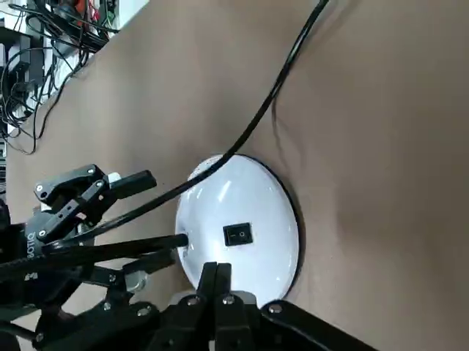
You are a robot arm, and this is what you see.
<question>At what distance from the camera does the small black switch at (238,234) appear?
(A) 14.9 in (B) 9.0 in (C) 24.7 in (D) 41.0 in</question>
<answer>(B) 9.0 in</answer>
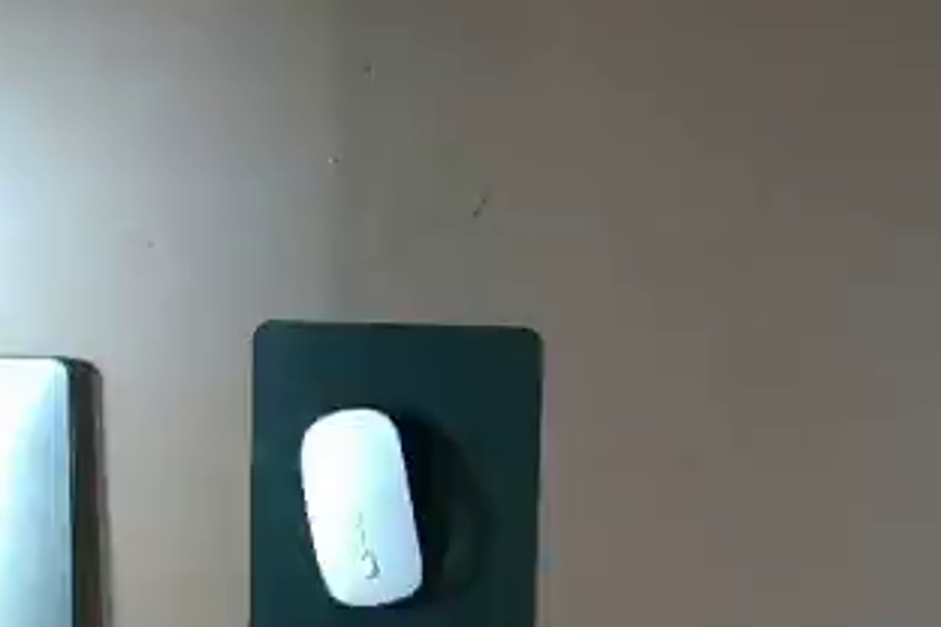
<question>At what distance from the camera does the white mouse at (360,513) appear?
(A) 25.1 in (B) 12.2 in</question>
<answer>(A) 25.1 in</answer>
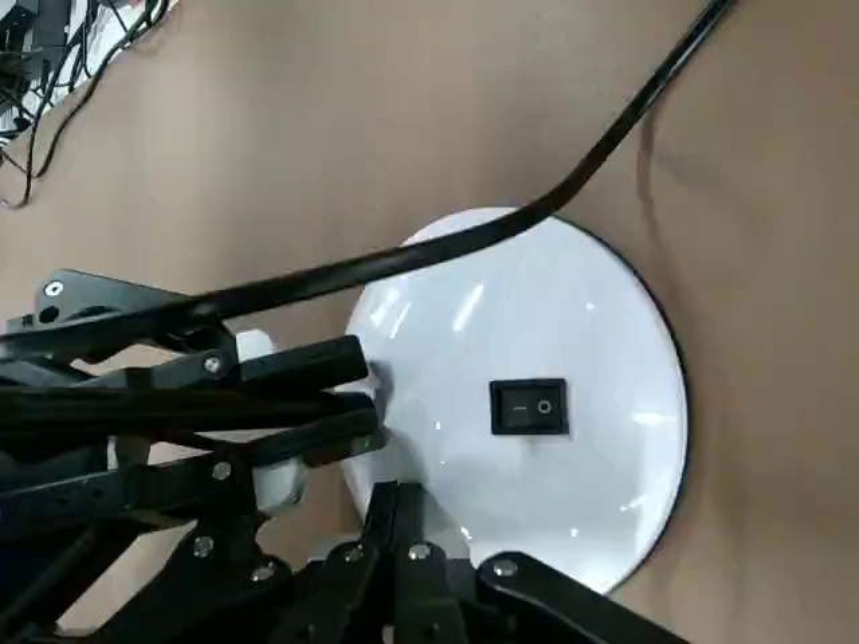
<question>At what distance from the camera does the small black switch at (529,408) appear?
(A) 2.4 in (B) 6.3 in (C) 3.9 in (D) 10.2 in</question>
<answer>(B) 6.3 in</answer>
